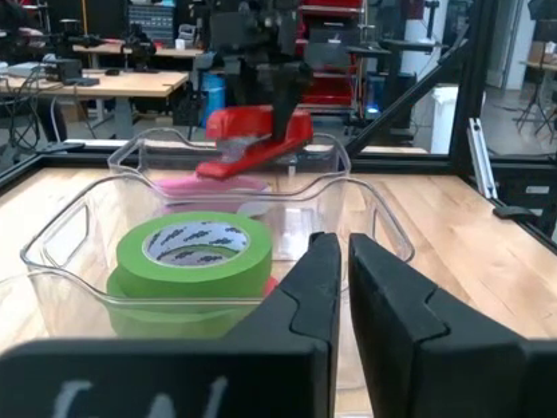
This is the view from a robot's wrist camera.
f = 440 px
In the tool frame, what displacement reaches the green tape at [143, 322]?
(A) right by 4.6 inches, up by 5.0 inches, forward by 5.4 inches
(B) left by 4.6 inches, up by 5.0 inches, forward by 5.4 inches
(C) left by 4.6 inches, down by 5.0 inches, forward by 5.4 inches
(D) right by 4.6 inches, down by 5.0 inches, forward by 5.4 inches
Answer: (C) left by 4.6 inches, down by 5.0 inches, forward by 5.4 inches
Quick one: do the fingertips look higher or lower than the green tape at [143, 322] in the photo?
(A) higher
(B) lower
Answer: (A) higher
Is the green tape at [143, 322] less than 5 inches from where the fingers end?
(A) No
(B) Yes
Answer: (A) No
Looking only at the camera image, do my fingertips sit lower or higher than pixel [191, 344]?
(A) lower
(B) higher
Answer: (B) higher
